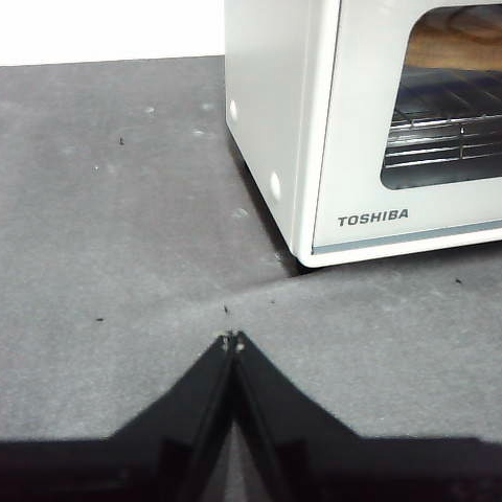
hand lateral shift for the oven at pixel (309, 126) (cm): right by 3.4
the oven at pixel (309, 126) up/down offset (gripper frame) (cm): up by 4.8
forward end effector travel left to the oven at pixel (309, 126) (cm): 12.2
